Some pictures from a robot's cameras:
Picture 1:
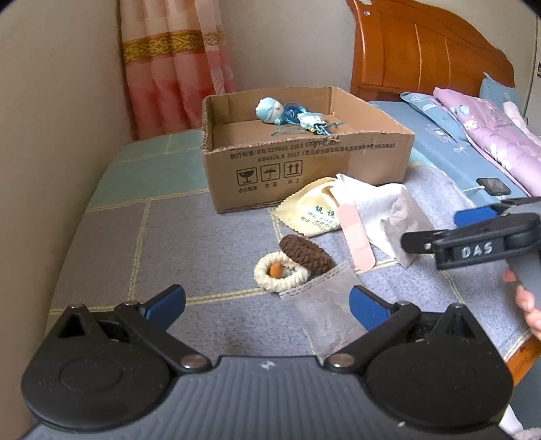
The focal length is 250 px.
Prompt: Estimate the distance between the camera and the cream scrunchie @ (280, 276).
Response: I'd estimate 19.8 centimetres.

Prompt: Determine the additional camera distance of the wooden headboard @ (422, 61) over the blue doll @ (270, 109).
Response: I'd say 48.6 centimetres.

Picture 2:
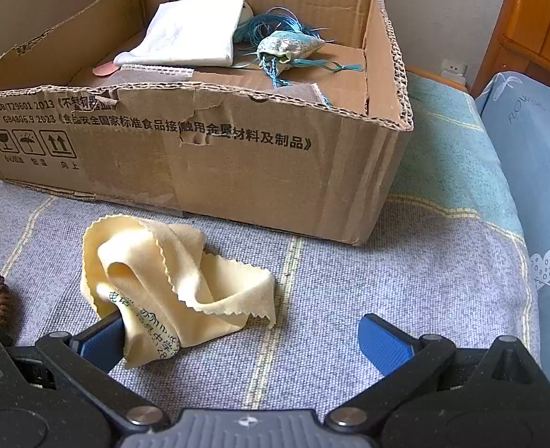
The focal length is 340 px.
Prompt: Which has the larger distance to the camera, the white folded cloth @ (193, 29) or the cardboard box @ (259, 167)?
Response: That's the white folded cloth.

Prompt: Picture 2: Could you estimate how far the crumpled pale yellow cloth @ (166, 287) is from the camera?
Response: It's roughly 11.6 centimetres from the lens.

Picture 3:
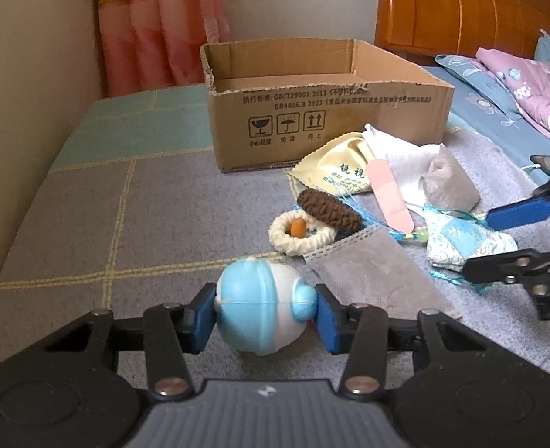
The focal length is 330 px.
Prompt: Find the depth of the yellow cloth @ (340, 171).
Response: Looks like 27.9 centimetres.

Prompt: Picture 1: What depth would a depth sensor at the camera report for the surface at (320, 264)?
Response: 20.0 centimetres.

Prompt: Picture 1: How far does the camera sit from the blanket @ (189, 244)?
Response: Its depth is about 24.1 centimetres.

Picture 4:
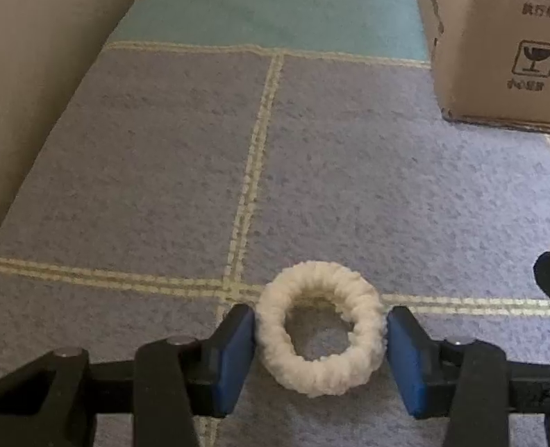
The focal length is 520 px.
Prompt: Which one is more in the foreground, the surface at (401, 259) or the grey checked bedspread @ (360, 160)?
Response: That would be the surface at (401, 259).

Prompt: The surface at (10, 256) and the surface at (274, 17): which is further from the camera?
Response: The surface at (274, 17), by depth.

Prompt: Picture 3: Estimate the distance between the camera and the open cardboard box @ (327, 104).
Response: 26.3 centimetres.

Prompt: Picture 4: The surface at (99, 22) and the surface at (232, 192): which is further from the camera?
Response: The surface at (99, 22) is more distant.

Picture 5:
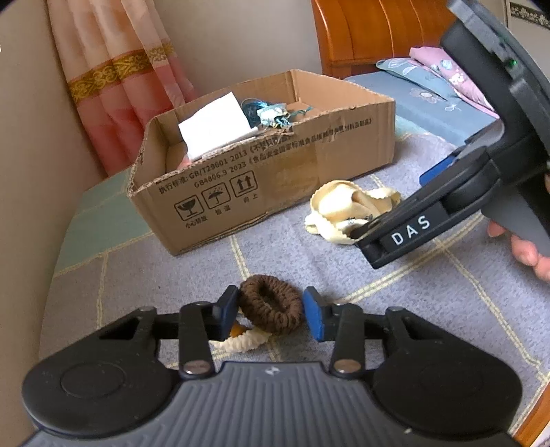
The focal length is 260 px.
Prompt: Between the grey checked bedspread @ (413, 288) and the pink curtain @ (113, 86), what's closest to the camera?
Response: Pretty sure it's the grey checked bedspread.

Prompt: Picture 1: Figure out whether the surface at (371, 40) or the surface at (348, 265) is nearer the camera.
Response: The surface at (348, 265), I think.

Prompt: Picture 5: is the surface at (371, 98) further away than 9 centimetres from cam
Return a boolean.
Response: true

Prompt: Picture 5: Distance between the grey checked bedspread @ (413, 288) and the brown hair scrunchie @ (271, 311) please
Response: I get 10.2 centimetres.

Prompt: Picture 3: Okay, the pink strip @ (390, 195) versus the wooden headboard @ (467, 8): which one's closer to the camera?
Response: The pink strip is closer to the camera.

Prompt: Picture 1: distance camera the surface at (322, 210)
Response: Somewhere near 25.4 centimetres.

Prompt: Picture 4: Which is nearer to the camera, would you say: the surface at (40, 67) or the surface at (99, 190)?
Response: It's the surface at (99, 190).

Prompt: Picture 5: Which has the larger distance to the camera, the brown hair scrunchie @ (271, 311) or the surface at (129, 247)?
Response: The surface at (129, 247), I'd say.

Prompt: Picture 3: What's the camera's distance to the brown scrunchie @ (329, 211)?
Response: The brown scrunchie @ (329, 211) sits about 20.8 centimetres away.

